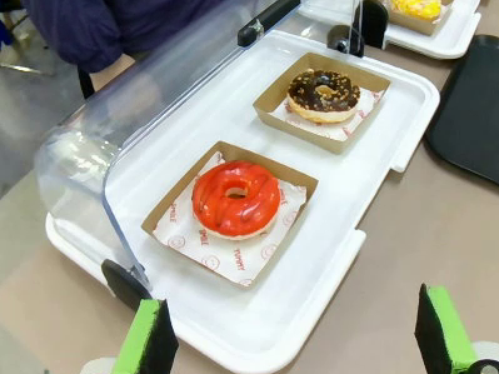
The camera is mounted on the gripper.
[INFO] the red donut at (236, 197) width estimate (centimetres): 9
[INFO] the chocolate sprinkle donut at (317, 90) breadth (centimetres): 9
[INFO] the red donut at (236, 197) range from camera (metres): 0.47
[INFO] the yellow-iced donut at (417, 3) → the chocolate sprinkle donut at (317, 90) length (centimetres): 31
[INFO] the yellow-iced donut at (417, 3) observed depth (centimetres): 73
